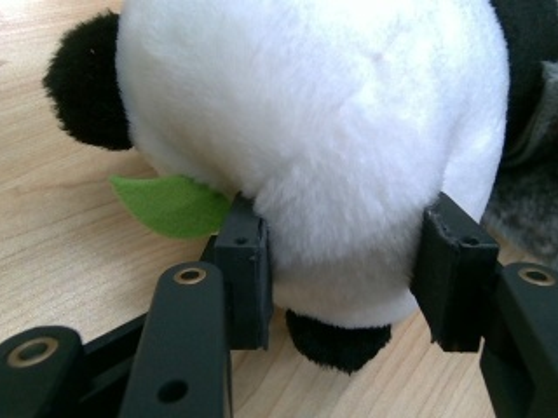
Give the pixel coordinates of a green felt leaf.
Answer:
(170, 206)
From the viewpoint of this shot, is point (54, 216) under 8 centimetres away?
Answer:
no
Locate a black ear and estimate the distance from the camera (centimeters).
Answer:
(88, 93), 10.1 centimetres
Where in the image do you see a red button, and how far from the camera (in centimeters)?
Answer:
not in the image
